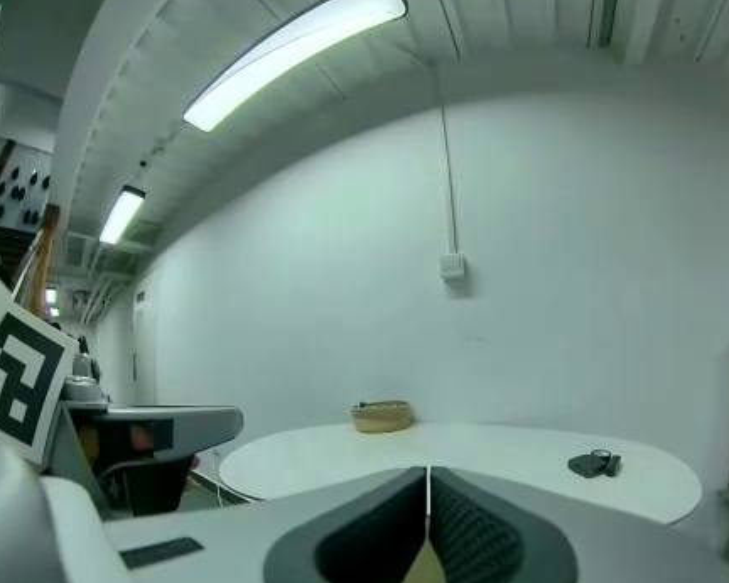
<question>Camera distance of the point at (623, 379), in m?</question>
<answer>0.522</answer>
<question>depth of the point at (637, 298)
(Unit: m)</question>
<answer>0.548</answer>
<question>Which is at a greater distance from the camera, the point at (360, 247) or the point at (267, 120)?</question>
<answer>point at (267, 120)</answer>
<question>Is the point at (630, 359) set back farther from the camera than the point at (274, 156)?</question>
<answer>No.</answer>
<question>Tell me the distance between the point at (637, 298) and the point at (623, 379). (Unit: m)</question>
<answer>0.284</answer>
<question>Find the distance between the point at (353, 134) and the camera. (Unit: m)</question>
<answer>1.357</answer>
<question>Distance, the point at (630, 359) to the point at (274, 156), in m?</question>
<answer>2.203</answer>
